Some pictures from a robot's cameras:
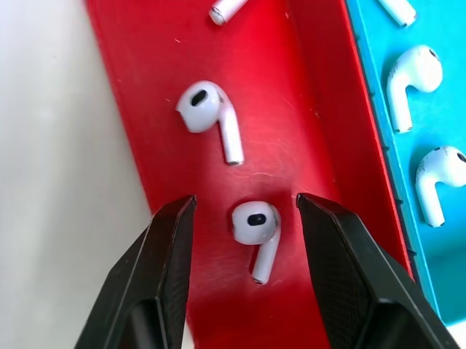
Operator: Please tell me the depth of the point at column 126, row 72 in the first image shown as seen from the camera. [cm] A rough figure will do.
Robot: 10 centimetres.
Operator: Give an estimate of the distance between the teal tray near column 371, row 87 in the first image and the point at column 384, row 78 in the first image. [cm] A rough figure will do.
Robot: 3 centimetres.
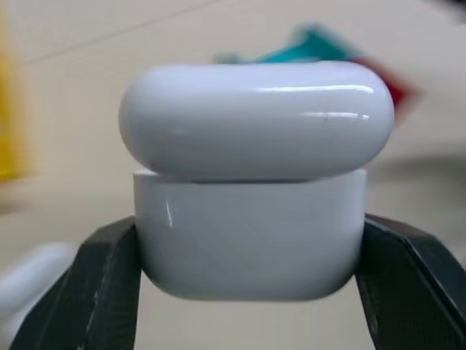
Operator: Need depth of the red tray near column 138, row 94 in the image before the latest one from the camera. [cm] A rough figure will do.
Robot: 10 centimetres.
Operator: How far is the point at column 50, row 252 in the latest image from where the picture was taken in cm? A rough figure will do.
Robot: 21 centimetres.
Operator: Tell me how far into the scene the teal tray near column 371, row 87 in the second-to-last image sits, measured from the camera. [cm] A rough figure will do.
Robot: 9 centimetres.
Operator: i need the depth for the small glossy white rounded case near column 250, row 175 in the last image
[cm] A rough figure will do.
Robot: 8 centimetres.
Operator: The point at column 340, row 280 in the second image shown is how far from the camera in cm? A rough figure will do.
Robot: 9 centimetres.
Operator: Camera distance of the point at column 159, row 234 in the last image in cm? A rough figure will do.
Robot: 8 centimetres.
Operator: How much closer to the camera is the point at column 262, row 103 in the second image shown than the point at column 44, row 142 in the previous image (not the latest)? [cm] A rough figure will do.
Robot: 3 centimetres.
